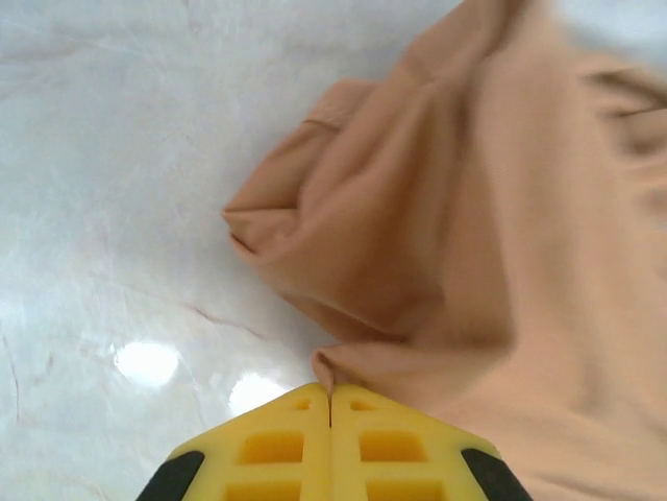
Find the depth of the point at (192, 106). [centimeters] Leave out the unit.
11.4
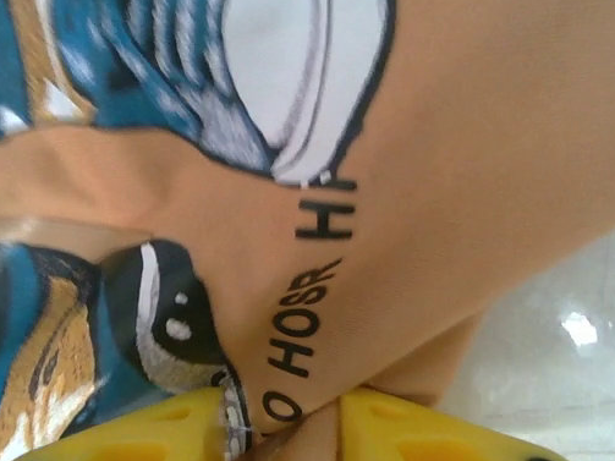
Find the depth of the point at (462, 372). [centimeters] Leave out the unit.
9.3
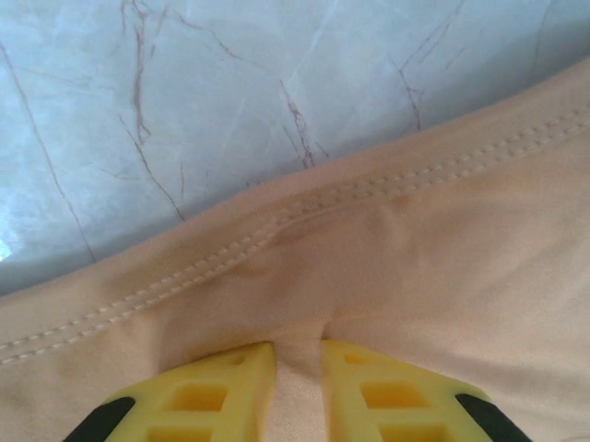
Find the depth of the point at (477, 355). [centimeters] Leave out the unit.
10.3
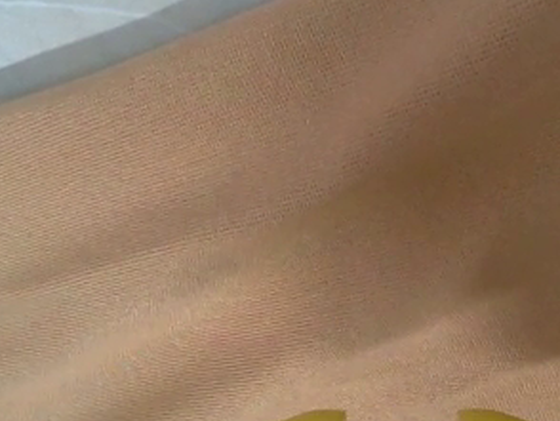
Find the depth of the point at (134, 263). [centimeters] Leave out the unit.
12.7
